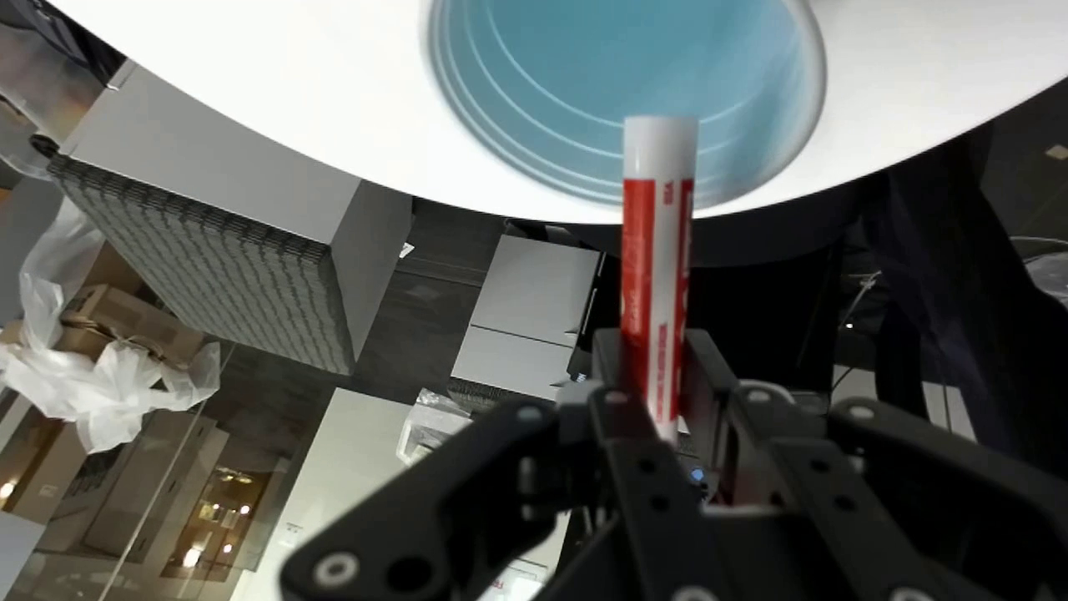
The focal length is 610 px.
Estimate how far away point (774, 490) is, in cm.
9.8
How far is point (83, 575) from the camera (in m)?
4.129
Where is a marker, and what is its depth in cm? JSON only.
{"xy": [657, 243], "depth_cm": 14.7}
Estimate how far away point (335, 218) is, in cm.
108.8
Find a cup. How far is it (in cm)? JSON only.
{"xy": [601, 59], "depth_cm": 18.2}
